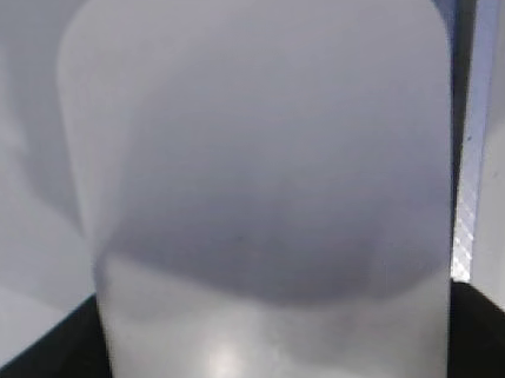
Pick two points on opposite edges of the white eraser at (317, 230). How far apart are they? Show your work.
Physical span ≈ 6.0 cm
Opposite edges: (84, 230), (450, 230)
Apparent span = 450 - 84 = 366 px
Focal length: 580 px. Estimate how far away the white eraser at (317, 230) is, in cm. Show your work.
Distance = focal length · physical span / apparent span = 580 · 6.0 / 366 = 9.5 cm
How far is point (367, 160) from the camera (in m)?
0.093
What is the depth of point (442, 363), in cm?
11.0
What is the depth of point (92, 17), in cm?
8.5
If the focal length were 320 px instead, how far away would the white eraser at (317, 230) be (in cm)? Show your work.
Distance = focal length · physical span / apparent span = 320 · 6.0 / 366 = 5.2 cm
